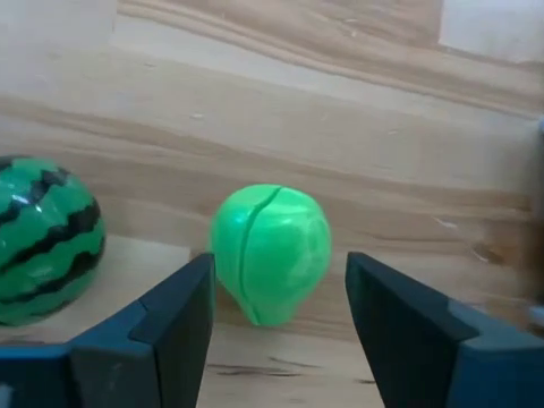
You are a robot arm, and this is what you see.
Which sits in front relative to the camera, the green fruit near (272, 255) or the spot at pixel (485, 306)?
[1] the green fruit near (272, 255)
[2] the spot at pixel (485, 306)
1
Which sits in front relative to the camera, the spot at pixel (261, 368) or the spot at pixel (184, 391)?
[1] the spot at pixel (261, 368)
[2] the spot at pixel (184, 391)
2
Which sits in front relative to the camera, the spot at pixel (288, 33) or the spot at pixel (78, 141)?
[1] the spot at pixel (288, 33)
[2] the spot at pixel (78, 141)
2
